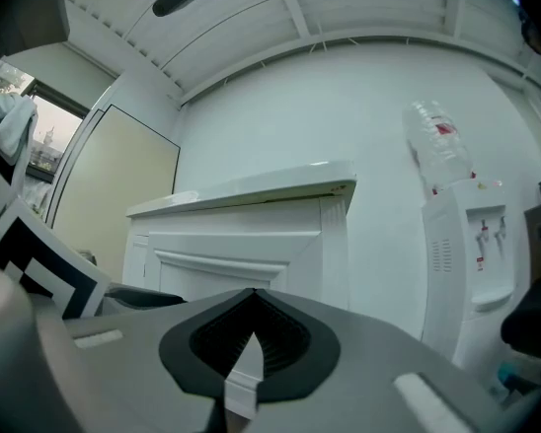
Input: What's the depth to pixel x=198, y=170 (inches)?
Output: Maybe 48.6 inches.
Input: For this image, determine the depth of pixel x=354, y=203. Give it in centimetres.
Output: That's 69.0 centimetres.
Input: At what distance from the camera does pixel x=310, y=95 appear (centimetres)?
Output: The depth is 97.5 centimetres.
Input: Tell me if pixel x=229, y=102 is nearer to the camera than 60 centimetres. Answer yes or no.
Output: no
